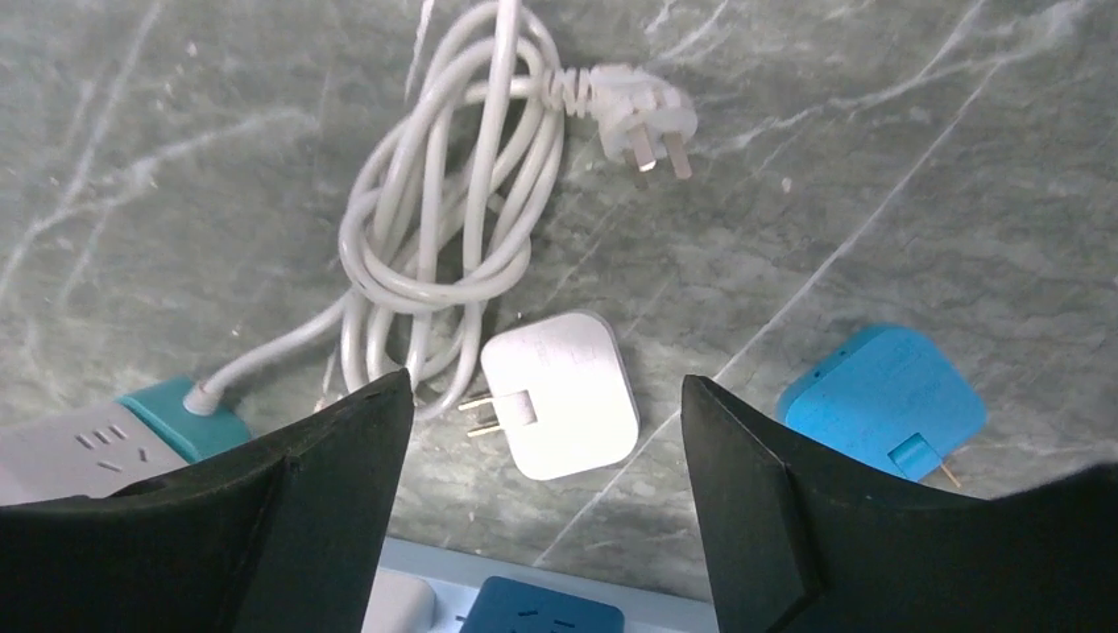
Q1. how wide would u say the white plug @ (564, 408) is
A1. 56 mm

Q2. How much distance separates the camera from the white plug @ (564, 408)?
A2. 239 mm

